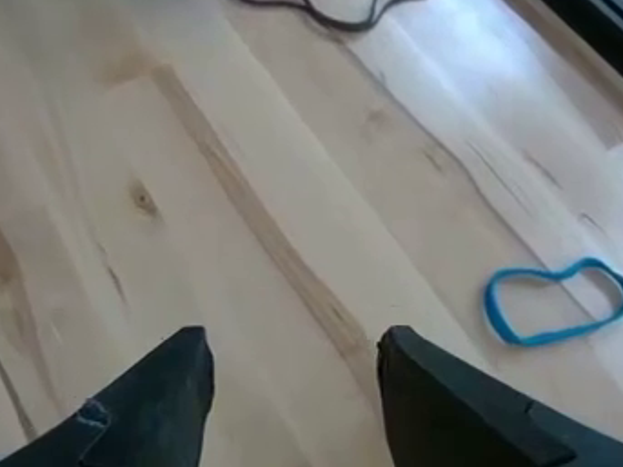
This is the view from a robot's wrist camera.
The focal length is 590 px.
<question>From where the camera sits, does the surface at <465, 288> lie nearer than the surface at <249, 366>?
[1] Yes [2] No</question>
<answer>2</answer>
<question>What depth would a depth sensor at the camera report for the surface at <168, 15>?
[1] 454 mm [2] 642 mm [3] 321 mm [4] 909 mm</question>
<answer>3</answer>
<question>What's the z-distance of the surface at <42, 186> from the camera?
[1] 256 mm [2] 134 mm</question>
<answer>1</answer>
